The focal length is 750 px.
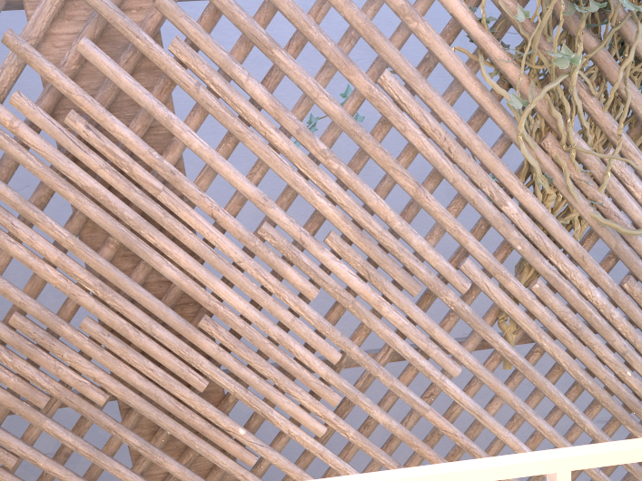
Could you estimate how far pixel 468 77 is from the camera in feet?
5.99

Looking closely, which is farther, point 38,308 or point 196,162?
point 196,162

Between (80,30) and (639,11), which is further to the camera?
(639,11)

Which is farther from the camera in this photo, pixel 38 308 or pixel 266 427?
pixel 266 427

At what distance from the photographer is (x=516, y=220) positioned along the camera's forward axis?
1851 millimetres

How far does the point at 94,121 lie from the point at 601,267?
3.93 ft

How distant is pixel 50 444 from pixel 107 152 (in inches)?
76.7

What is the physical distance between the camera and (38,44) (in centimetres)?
177

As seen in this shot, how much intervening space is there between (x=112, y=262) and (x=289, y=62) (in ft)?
1.82

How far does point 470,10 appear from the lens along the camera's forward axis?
1.83 metres

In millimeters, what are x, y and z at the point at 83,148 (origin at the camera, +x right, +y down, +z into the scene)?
(-466, -159, 1705)

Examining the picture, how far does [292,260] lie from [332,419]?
14.5 inches

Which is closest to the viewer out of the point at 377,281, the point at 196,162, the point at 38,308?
the point at 38,308

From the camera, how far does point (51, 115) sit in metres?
1.79

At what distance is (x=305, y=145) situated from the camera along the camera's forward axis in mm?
1778

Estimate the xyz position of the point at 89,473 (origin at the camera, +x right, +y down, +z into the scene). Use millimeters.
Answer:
(-555, 523, 1749)

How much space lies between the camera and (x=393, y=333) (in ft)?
5.92

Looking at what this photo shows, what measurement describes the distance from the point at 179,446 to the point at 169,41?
6.00 feet

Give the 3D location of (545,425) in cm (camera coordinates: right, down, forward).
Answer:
(57, 44, 186)

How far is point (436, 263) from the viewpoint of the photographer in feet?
5.97

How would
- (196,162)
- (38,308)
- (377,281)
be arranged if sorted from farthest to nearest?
(196,162) > (377,281) > (38,308)

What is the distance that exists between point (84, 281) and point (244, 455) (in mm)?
497

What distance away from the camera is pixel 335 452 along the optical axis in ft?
10.7
